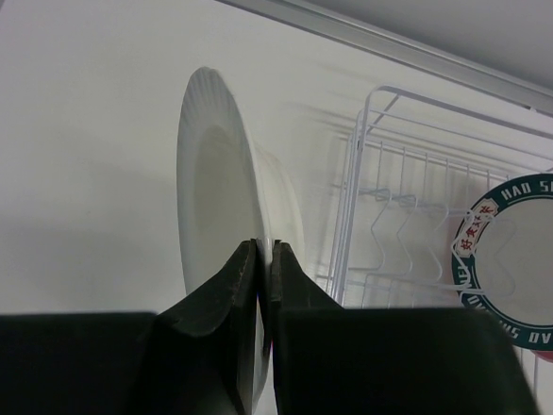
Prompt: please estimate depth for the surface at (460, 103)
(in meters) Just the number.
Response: 0.505

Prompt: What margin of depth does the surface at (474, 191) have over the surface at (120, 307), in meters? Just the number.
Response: 0.103

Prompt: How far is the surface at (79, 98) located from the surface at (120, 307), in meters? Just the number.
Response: 0.233

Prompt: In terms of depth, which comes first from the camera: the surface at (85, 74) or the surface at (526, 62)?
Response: surface at (85, 74)

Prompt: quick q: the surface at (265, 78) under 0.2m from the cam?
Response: nope

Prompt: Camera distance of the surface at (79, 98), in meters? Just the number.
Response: 0.410

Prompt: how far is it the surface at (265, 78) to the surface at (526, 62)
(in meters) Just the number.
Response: 0.394

